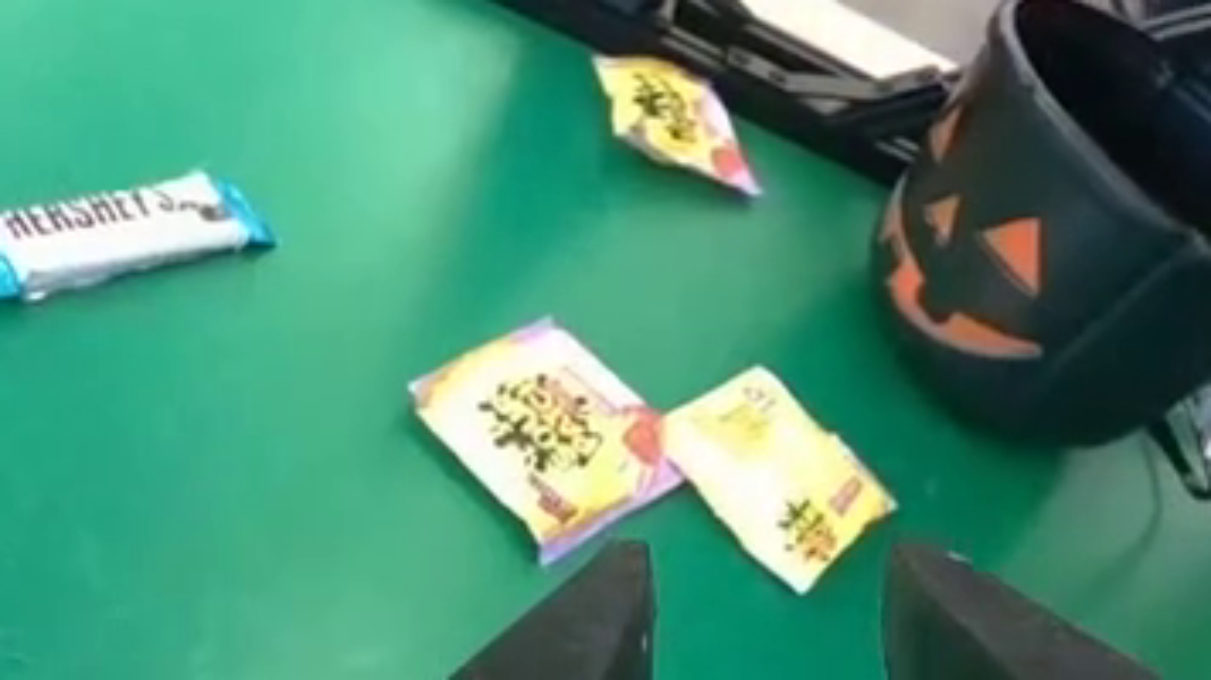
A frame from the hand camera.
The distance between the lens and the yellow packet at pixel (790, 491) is 40 cm.
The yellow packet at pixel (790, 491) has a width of 8 cm.
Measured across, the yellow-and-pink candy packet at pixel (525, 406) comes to 8 cm.
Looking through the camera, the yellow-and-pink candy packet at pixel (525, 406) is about 37 cm away.
